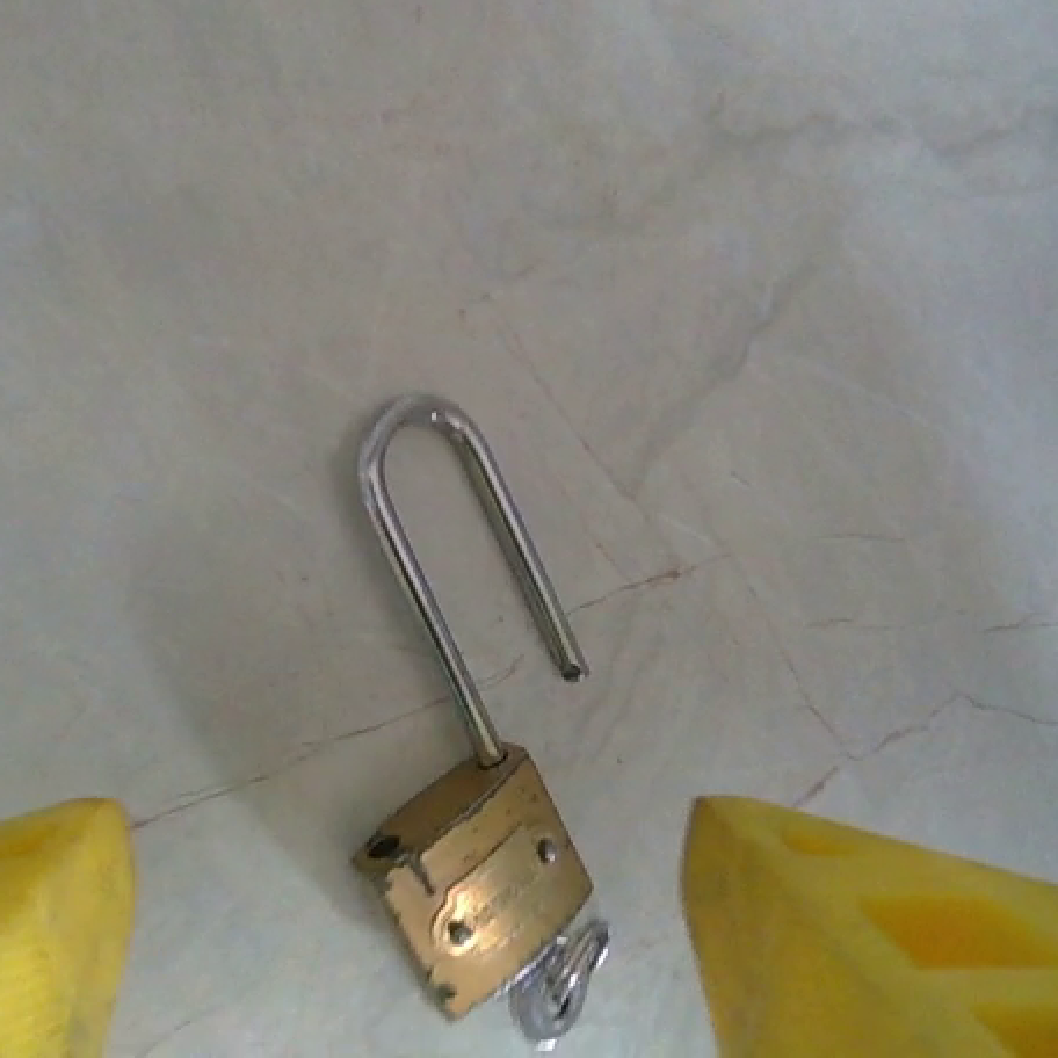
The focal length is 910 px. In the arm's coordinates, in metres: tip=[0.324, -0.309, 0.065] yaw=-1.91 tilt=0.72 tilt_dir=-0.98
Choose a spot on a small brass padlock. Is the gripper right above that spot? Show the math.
Small brass padlock: at (476, 871)
Spot straight below the gripper: (276, 781)
Offset right in the image ~ 0.025 m
Offset up in the image ~ -0.013 m
Image right, in the arm's axes = (cos(yaw), sin(yaw)) = (cos(-1.91), sin(-1.91)) = (-0.333, -0.943)
Image up, in the arm's axes = (-sin(yaw), cos(yaw)) = (0.943, -0.333)
Move = offset right * image right + offset up * image up = 0.025 * (-0.333, -0.943) + (-0.013) * (0.943, -0.333) = (-0.021, -0.019) m
Goal = tip + move = (0.324, -0.309) + (-0.021, -0.019) = (0.303, -0.328) m
Length of the move = sqrt((-0.021)**2 + (-0.019)**2) = 0.028 m
Lined up (within 0.02 m)? 0.028 >= 0.02, so no
